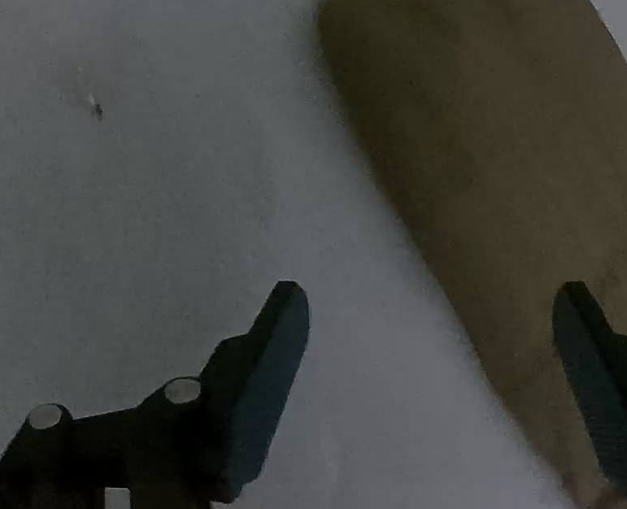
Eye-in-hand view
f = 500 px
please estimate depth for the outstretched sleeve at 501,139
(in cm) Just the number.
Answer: 16.0
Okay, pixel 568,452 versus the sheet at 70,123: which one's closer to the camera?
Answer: sheet at 70,123
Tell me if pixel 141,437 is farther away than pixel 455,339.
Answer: Nope.
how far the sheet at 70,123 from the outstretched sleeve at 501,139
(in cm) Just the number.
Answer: 14.3
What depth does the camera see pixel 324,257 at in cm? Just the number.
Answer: 16.1
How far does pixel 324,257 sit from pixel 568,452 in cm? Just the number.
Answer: 12.7
